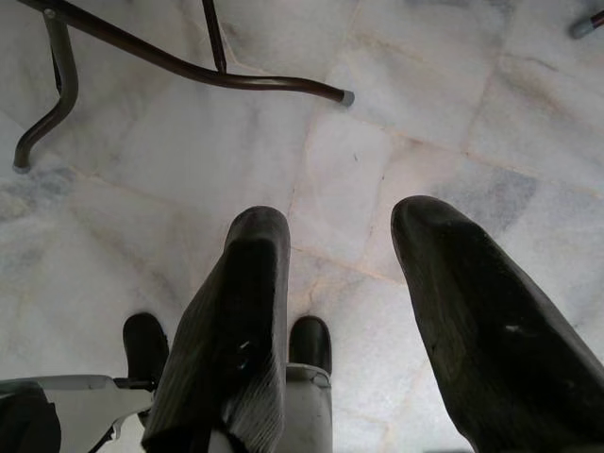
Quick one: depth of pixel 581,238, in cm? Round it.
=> 65 centimeters, roughly.
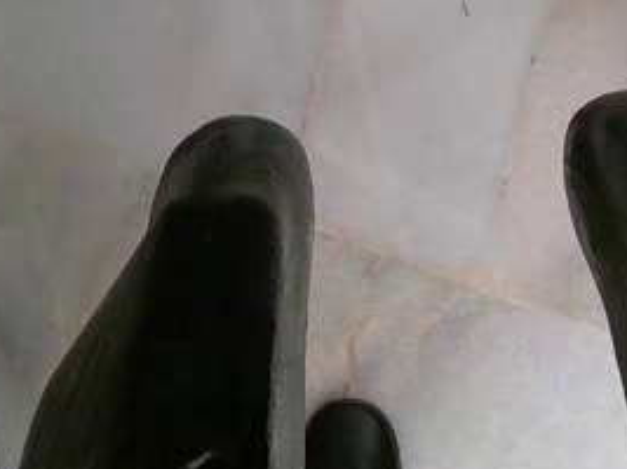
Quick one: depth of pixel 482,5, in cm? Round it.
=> 67 centimeters, roughly.
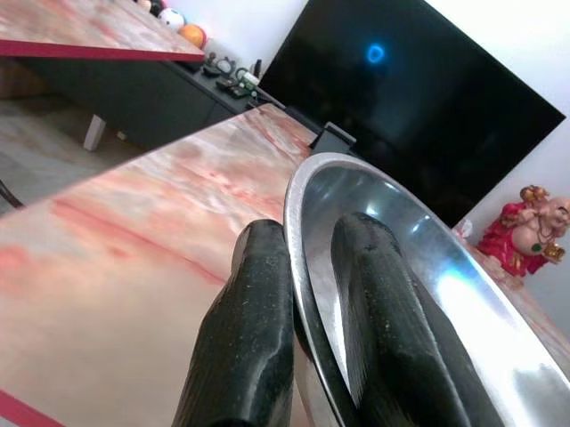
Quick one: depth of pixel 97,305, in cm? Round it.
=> 20 centimeters, roughly.
